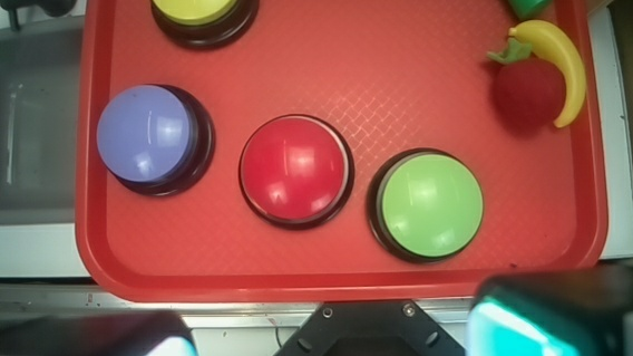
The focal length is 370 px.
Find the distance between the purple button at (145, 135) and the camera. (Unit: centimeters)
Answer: 25.2 cm
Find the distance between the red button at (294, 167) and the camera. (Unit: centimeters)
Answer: 25.1 cm
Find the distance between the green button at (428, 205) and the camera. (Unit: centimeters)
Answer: 25.3 cm
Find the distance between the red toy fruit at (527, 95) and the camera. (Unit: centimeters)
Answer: 26.4 cm
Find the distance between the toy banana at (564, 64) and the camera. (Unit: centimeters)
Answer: 26.6 cm
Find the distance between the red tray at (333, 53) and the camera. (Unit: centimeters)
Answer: 29.4 cm
